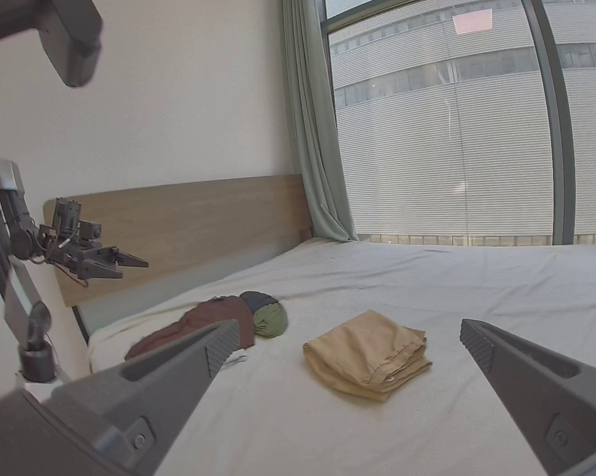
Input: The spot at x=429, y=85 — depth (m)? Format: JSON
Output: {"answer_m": 1.12}
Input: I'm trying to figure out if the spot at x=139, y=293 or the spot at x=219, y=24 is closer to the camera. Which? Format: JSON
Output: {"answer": "spot at x=139, y=293"}
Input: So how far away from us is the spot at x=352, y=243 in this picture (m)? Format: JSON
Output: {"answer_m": 1.52}
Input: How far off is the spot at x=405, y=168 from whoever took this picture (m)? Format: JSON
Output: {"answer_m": 1.37}
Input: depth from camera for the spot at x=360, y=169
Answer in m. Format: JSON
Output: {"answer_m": 1.57}
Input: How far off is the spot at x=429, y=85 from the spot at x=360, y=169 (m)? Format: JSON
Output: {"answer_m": 0.73}
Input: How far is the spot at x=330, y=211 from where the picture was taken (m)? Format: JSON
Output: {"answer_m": 1.60}
